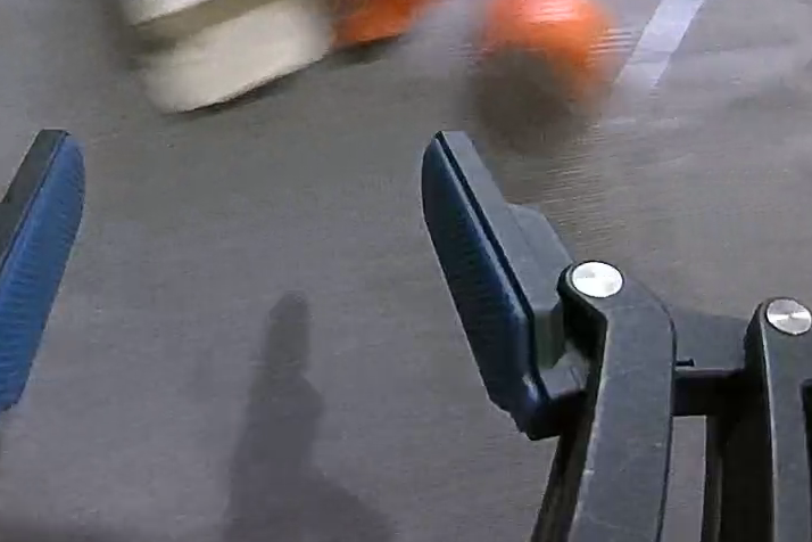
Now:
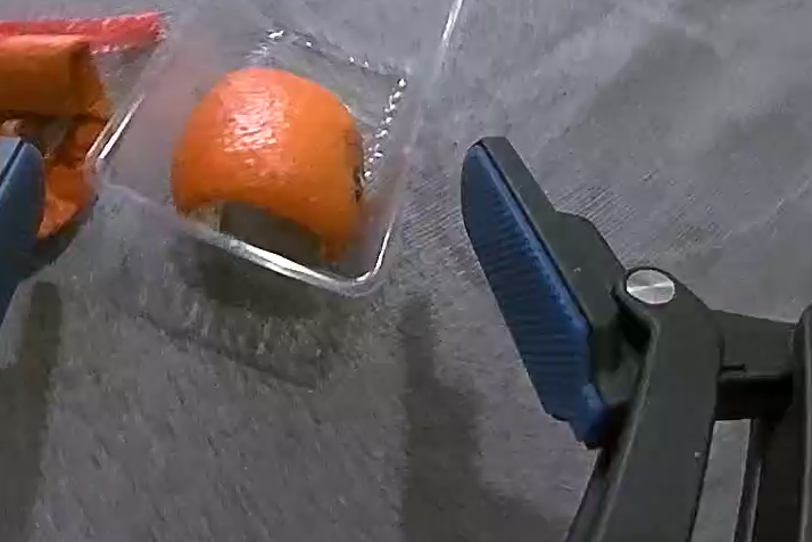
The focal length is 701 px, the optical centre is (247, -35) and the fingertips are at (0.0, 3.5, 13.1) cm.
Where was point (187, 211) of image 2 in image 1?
[487, 51]
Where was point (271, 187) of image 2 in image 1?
[568, 53]
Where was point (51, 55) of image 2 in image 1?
out of view
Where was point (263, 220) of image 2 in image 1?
[545, 75]
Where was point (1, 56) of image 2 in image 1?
out of view
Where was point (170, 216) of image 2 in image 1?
[464, 57]
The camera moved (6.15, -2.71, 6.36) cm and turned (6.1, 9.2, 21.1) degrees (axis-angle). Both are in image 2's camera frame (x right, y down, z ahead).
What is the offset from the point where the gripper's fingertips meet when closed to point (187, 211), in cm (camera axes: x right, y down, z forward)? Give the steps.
In image 1: (487, 51)
Lens distortion: too large to triangulate
Estimated depth ~ 13.9 cm
Right of the camera ~ -1.3 cm
Down from the camera ~ 5.1 cm
Offset = (right, down, depth) - fingertips = (-1.3, 5.1, 13.9) - (0.0, 3.5, 13.1) = (-1.3, 1.6, 0.8) cm
Between the fingers? maybe
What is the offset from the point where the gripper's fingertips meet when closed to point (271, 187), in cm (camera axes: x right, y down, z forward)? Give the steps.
In image 1: (568, 53)
Lens distortion: too large to triangulate
Estimated depth ~ 13.0 cm
Right of the camera ~ 0.5 cm
Down from the camera ~ 4.3 cm
Offset = (right, down, depth) - fingertips = (0.5, 4.3, 13.0) - (0.0, 3.5, 13.1) = (0.5, 0.8, -0.1) cm
Between the fingers? yes
